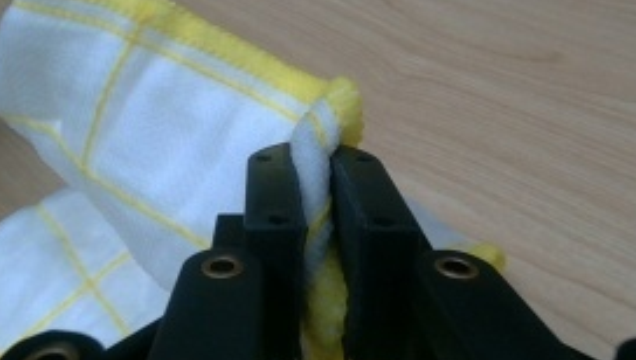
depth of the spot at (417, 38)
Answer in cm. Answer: Around 24.4 centimetres.
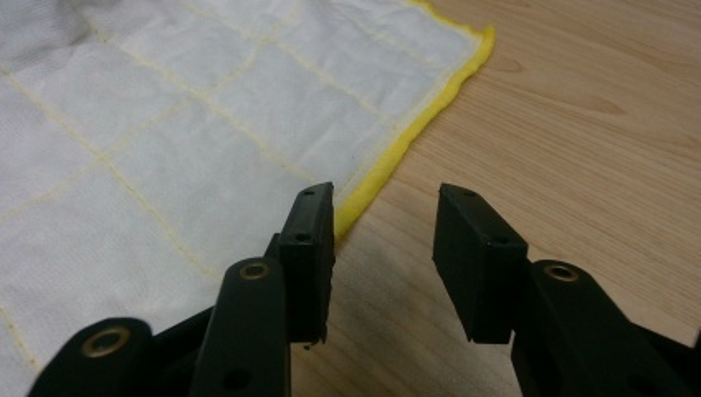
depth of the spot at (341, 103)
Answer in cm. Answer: Around 16.2 centimetres.
